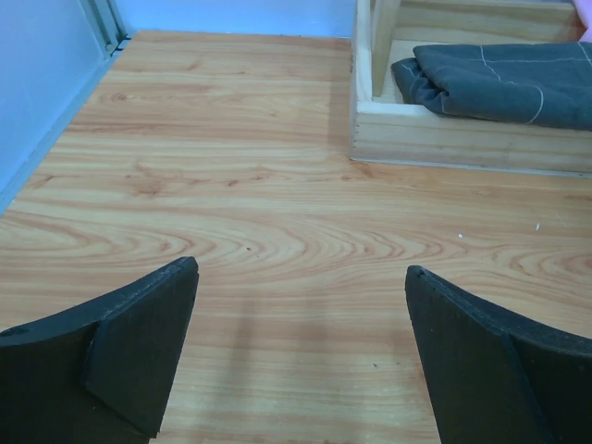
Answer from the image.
<question>Estimate the distance between the camera and the point at (x=305, y=382).
Options: 21.0 centimeters | 33.6 centimeters</question>
<answer>21.0 centimeters</answer>
<question>Guess how far the point at (x=501, y=90) is from the lens.
Options: 14.5 centimeters | 25.4 centimeters</question>
<answer>25.4 centimeters</answer>
<question>Camera-to-point at (x=450, y=221) range?
Options: 4.5 centimeters | 28.3 centimeters | 15.3 centimeters | 8.3 centimeters</question>
<answer>28.3 centimeters</answer>
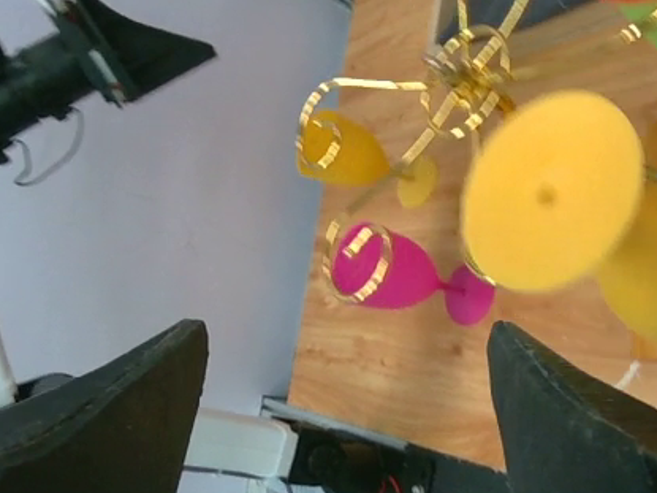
<question>Estimate the distance between the camera and the point at (x=436, y=393).
Options: 70.8 centimeters | 286.3 centimeters | 575.7 centimeters | 142.4 centimeters</question>
<answer>70.8 centimeters</answer>
<question>Guess how far the point at (x=189, y=127) is from the lens.
Options: 187.7 centimeters | 708.9 centimeters | 364.8 centimeters | 96.6 centimeters</question>
<answer>96.6 centimeters</answer>
<question>Camera-to-point at (x=304, y=235) range?
Options: 107.8 centimeters | 190.9 centimeters</question>
<answer>107.8 centimeters</answer>
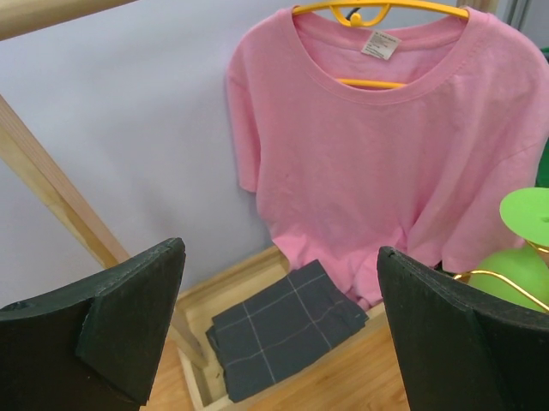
<question>Estimate the distance between the camera and the point at (x=134, y=363).
Options: 10.3 centimeters | 5.9 centimeters</question>
<answer>10.3 centimeters</answer>
<question>Guess how far the point at (x=258, y=267) is from the lens.
Options: 34.7 centimeters | 70.2 centimeters</question>
<answer>70.2 centimeters</answer>
<question>Camera-to-point at (x=104, y=390) range?
Options: 18.7 centimeters | 4.0 centimeters | 1.8 centimeters | 8.6 centimeters</question>
<answer>8.6 centimeters</answer>
